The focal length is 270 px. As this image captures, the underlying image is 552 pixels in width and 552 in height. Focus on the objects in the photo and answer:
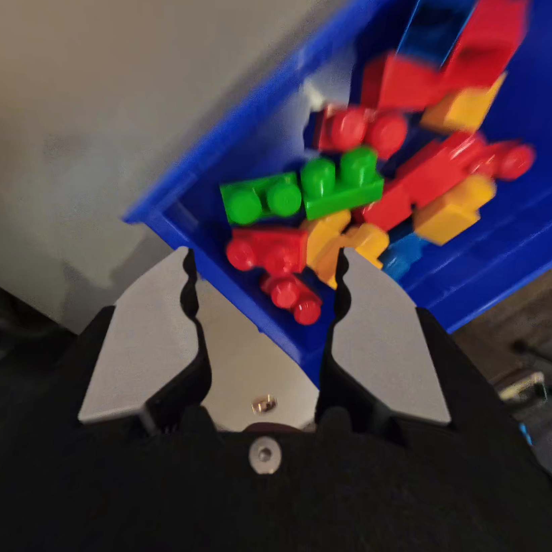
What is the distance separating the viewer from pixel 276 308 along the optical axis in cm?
26.9

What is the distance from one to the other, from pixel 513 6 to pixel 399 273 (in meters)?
0.18

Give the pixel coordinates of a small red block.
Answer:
(291,298)

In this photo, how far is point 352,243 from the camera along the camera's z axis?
0.731ft

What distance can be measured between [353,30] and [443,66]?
72 millimetres

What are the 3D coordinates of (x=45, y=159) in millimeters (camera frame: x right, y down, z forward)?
(-177, -89, 199)

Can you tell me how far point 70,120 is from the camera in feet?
0.63

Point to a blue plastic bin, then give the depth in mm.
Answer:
[521, 259], 216 mm

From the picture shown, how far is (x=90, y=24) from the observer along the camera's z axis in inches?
6.67

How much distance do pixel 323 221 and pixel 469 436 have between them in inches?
7.53

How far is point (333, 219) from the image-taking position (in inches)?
9.14

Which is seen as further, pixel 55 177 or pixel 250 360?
pixel 250 360

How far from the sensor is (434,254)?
26.1cm

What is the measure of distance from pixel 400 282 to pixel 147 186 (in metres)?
0.24

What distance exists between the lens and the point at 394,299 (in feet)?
0.31

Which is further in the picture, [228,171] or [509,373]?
[509,373]

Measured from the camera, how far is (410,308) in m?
0.09

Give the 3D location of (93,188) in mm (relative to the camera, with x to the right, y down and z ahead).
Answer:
(-150, -71, 215)
